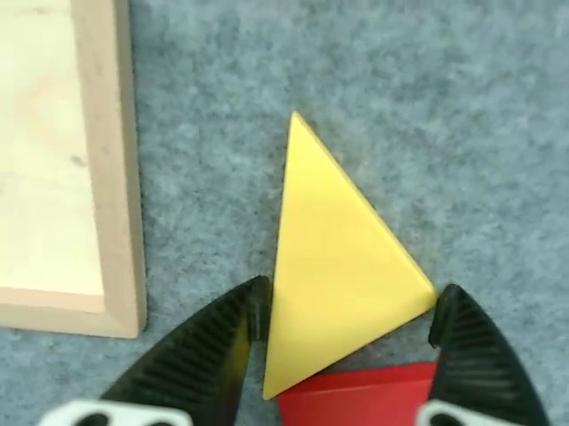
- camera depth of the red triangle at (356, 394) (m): 0.131
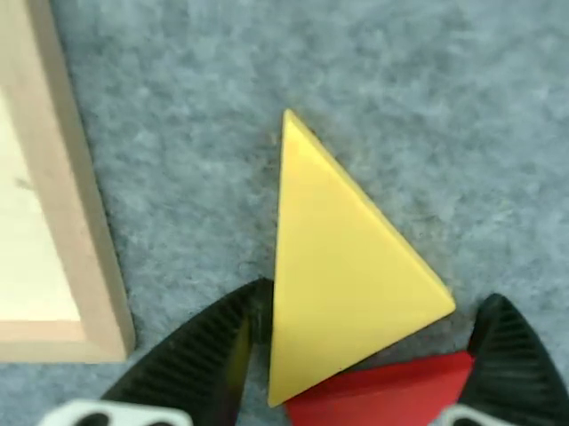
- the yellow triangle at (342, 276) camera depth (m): 0.097
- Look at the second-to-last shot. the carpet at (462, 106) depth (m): 0.102
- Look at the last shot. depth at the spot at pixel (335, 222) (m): 0.091
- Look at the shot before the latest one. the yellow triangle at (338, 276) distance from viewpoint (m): 0.110
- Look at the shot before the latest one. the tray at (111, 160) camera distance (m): 0.101
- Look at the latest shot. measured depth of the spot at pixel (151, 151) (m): 0.092
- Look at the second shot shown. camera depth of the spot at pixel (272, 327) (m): 0.109
